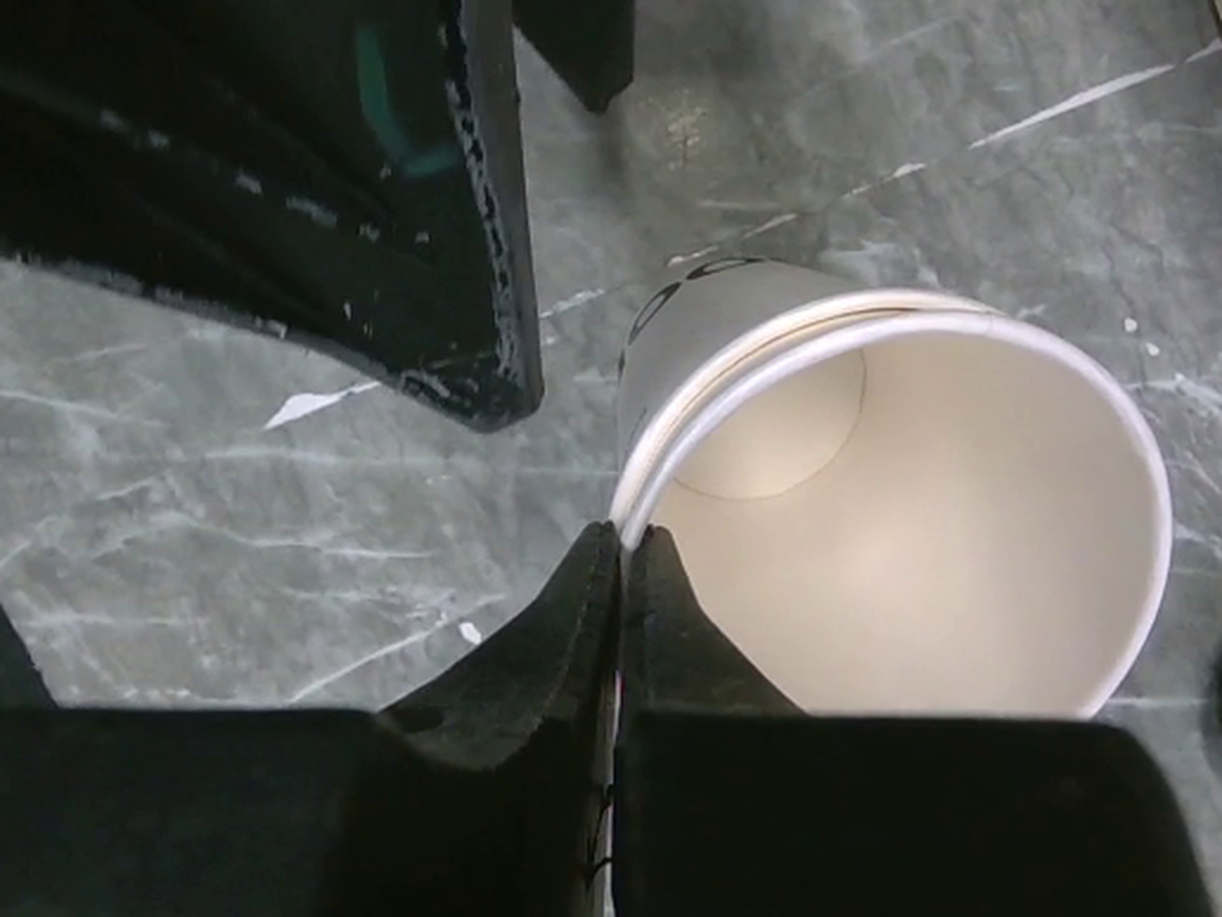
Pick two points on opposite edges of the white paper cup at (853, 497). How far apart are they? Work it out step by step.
Physical size ≈ 8.6 cm
Opposite edges: (621, 453), (1168, 557)
Size in pixels = √((1168 − 621)² + (557 − 453)²) = 557 px
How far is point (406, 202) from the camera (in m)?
0.101
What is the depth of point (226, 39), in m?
0.086
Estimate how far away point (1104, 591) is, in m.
0.153
